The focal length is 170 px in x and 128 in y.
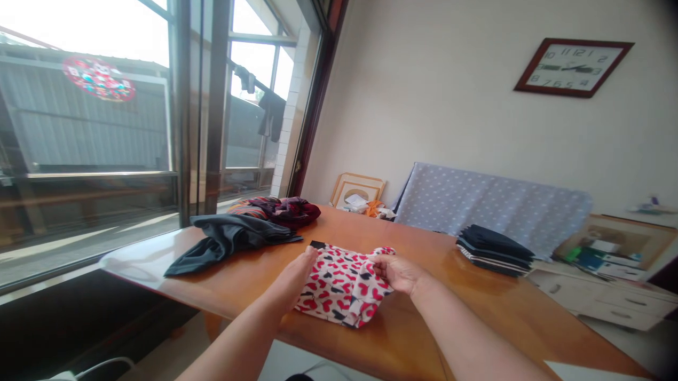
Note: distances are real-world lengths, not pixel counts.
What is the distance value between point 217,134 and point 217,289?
731 millimetres

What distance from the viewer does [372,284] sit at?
34.8cm

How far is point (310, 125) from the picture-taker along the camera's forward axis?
1.462 metres

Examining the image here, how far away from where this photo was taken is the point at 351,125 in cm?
158.0

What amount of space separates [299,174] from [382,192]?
853 mm

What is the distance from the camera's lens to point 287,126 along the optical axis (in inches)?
59.26

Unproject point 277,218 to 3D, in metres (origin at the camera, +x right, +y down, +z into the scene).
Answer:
(-0.232, 0.140, 0.643)

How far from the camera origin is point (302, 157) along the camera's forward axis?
1.549 metres

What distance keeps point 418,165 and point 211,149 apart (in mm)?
1348

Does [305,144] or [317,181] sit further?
[317,181]

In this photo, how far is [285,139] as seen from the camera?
5.112 feet

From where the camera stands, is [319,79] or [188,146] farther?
[319,79]

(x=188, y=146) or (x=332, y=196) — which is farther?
(x=332, y=196)

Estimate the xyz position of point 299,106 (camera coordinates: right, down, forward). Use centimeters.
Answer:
(-31.0, -88.0, 139.2)

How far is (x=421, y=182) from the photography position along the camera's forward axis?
56.25 inches

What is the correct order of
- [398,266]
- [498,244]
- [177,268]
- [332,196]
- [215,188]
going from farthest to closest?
[332,196] > [215,188] > [498,244] > [177,268] > [398,266]

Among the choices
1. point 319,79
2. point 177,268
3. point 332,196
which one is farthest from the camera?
point 332,196

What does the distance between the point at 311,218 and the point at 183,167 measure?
0.633 m

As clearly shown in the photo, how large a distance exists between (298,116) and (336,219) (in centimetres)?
117.6

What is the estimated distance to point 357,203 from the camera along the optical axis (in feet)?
5.315

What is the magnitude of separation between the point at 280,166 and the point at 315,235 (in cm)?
124.1

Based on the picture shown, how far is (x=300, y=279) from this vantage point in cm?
29.8

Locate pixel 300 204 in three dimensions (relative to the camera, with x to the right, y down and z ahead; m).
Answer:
(-0.172, 0.084, 0.752)
